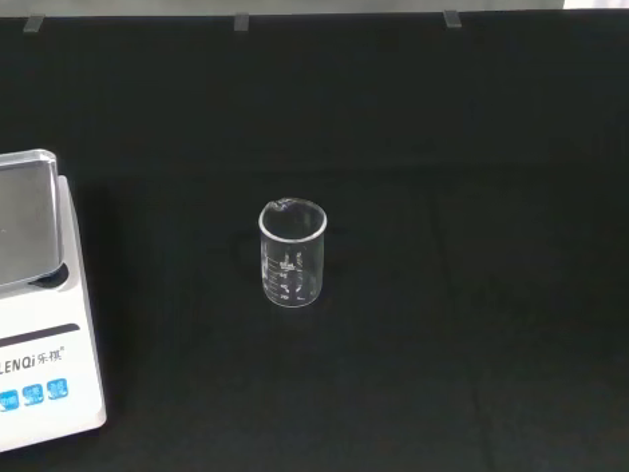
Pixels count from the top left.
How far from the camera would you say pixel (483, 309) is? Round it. Around 0.68 meters
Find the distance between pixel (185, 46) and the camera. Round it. Around 0.98 meters
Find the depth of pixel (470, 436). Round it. Around 0.59 meters
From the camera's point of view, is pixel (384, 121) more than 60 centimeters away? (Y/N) Y
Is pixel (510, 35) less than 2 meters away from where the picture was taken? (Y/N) Y
